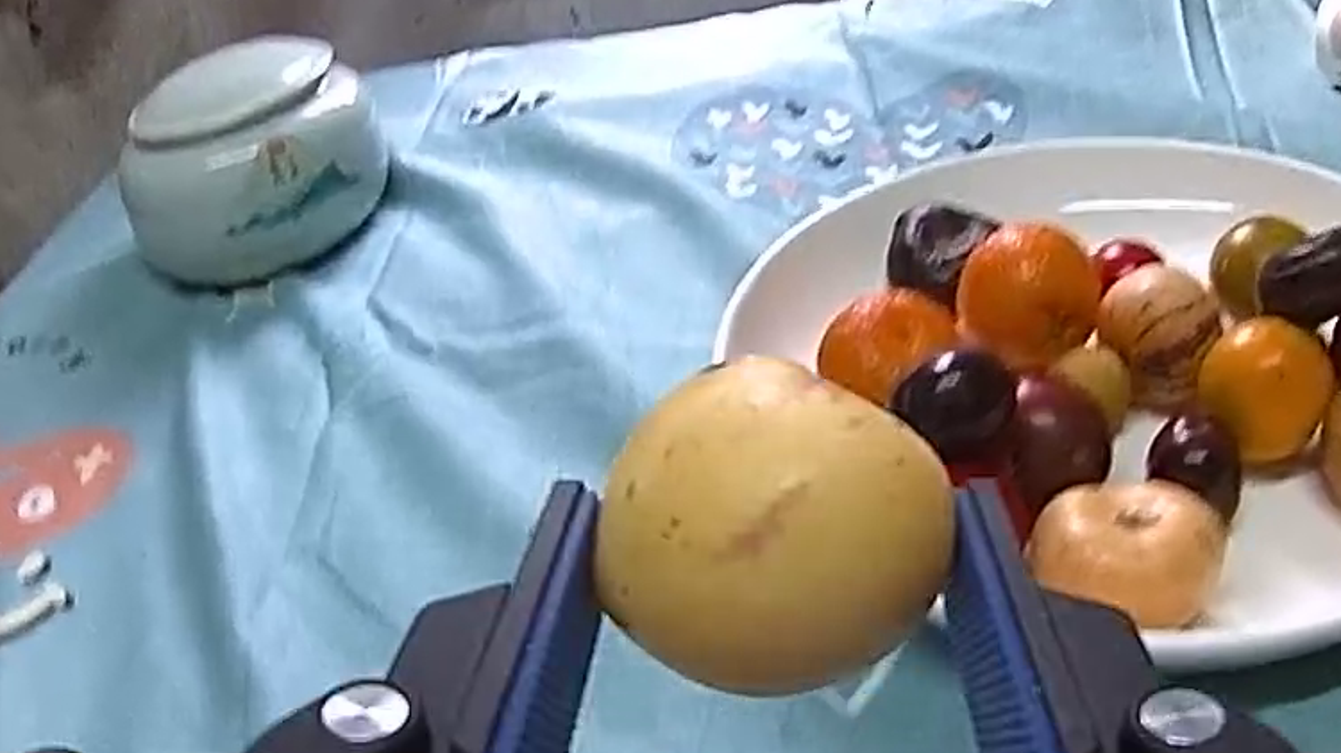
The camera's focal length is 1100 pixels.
Q1. Width of the yellow pear seen at 769,523 please. Give it in inches.
A1. 1.4 inches

Q2. how far away is the counter seen at 294,523 from the yellow pear seen at 769,523
Give it in inches.
A2. 10.7 inches

